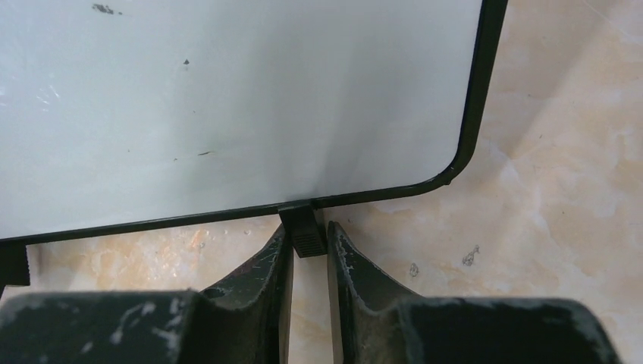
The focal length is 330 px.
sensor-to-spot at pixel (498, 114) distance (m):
0.147
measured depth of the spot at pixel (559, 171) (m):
0.142
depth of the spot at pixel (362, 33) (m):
0.079
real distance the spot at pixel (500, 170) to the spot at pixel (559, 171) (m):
0.025
